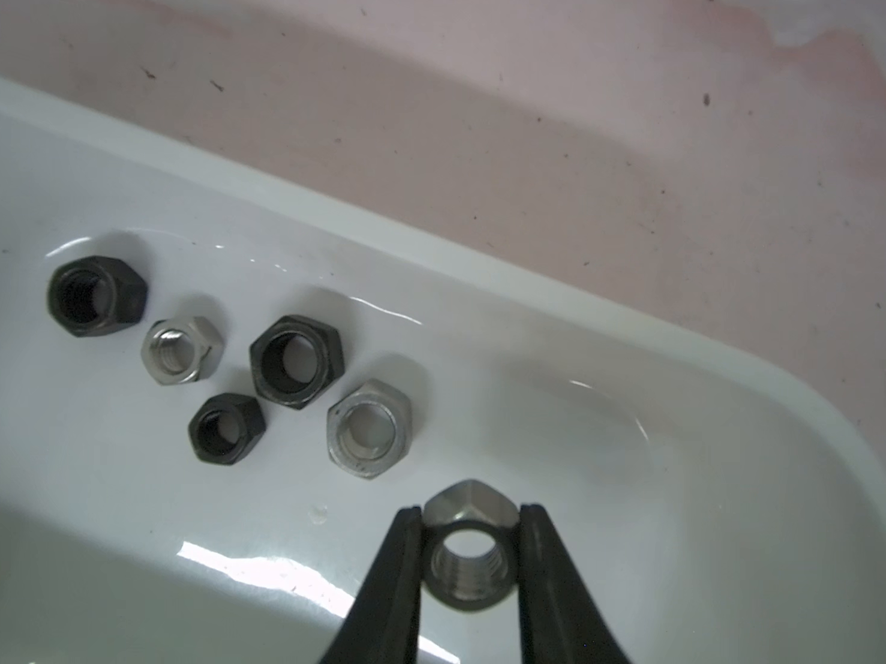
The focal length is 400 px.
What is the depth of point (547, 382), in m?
0.133
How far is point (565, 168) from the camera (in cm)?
13.8
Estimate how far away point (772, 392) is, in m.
0.069
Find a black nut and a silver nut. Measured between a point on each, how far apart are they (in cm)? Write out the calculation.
Black nut: pixel (97, 293), depth: about 12.5 cm
Silver nut: pixel (365, 460), depth: about 12.0 cm
Difference across the image: about 9.6 cm
Depth difference = 12.5 - 12.0 = 0.5 cm
Straight-line distance = sqrt(difference across the image^2 + depth difference^2) = sqrt(9.6^2 + 0.5^2) = 9.6 cm
